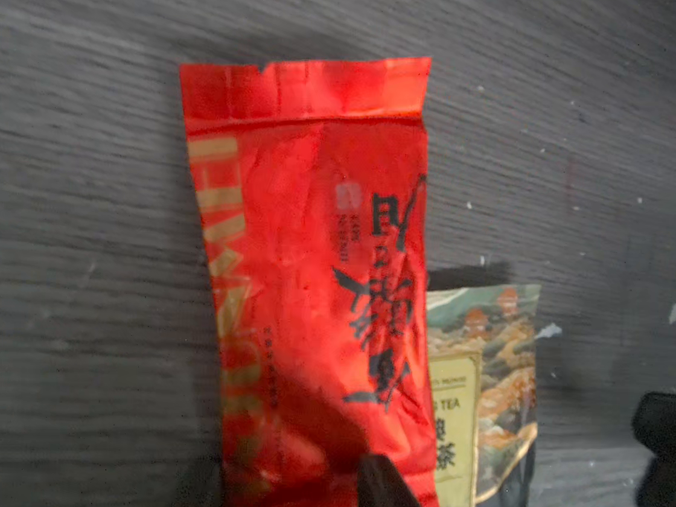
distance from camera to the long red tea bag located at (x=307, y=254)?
8.2 centimetres
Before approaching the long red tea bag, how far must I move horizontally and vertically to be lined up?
Right 0.6 centimetres / up 5.1 centimetres
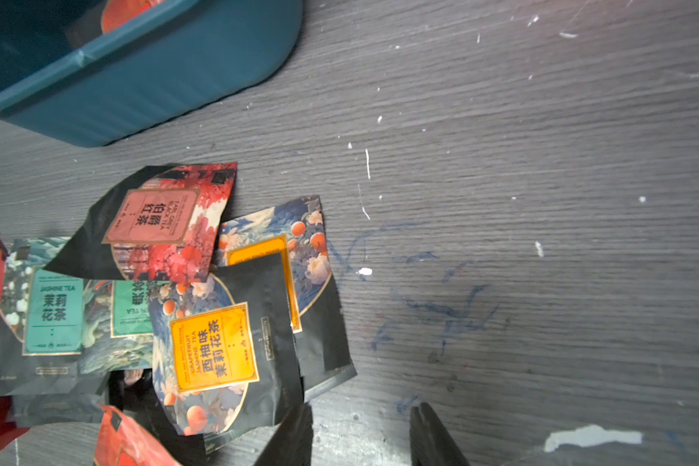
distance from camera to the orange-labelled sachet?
14.2 centimetres
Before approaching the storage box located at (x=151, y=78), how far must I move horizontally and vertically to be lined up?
Left 12.4 centimetres / up 9.9 centimetres
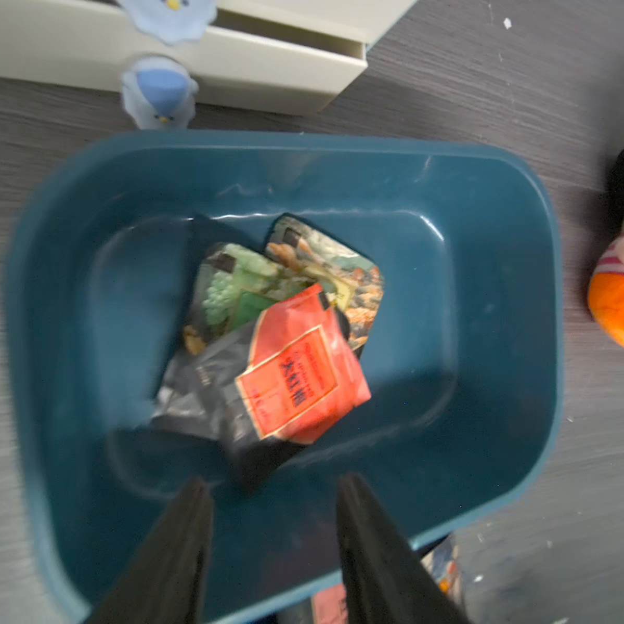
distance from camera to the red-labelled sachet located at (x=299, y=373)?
15.7 centimetres
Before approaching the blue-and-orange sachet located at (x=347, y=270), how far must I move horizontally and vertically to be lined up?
Right 4.7 centimetres / up 1.4 centimetres
